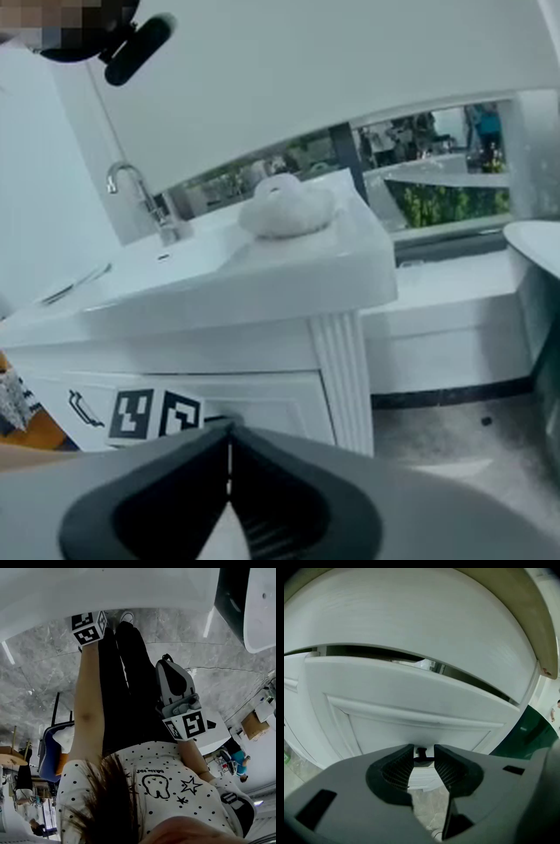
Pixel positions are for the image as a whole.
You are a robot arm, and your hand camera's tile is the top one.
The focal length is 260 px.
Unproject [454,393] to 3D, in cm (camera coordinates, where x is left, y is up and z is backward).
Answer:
(-62.4, -38.7, -82.0)

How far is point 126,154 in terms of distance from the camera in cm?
84.8

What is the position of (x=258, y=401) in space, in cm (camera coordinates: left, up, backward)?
(2.4, -16.0, -32.4)

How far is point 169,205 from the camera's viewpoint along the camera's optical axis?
65.0cm

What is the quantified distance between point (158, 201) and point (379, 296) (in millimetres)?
1021

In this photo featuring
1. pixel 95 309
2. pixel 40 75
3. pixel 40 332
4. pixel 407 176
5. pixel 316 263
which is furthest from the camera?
pixel 407 176

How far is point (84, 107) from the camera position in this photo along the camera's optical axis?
702 millimetres

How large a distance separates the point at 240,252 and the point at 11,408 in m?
1.126

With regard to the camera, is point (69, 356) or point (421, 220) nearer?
point (69, 356)

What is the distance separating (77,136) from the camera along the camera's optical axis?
677 mm

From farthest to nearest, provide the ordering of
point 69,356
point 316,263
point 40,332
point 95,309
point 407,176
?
point 407,176, point 69,356, point 40,332, point 95,309, point 316,263

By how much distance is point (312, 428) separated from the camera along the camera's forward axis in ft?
1.081

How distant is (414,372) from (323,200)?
0.710 m

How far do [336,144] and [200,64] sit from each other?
0.500 meters

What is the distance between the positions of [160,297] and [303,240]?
0.198 meters

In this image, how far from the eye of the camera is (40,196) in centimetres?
78.9

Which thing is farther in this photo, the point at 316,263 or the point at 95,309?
the point at 95,309

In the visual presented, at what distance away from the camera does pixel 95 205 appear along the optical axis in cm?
76.8

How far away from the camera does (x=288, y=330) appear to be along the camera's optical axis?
10.61 inches

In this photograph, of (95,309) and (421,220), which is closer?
(95,309)

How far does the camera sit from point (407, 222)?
58.13 inches

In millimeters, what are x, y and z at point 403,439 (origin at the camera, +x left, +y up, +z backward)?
(-443, -538, -803)

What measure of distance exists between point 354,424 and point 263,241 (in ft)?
0.961
